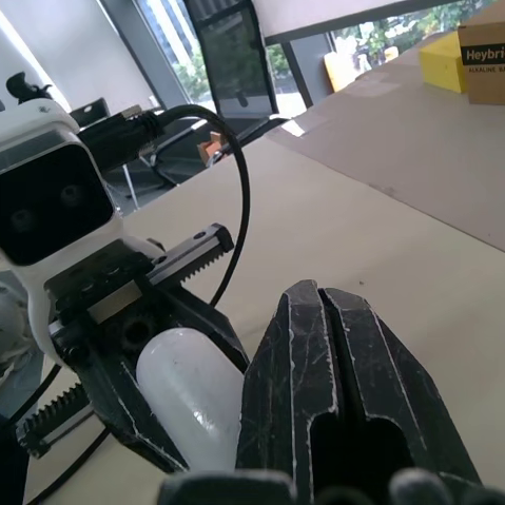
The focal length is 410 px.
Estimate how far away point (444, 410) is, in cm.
6.1
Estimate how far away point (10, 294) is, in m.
0.227
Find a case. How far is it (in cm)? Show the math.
Location: (192, 395)
Edge pixels: (161, 424), (241, 372)
Apparent size = √((241 − 161)² + (424 − 372)²) = 95 px
True size ≈ 2.1 cm
Depth = focal length × true size / apparent size = 410 × 2.1 / 95 = 9.1 cm
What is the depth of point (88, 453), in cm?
29.8
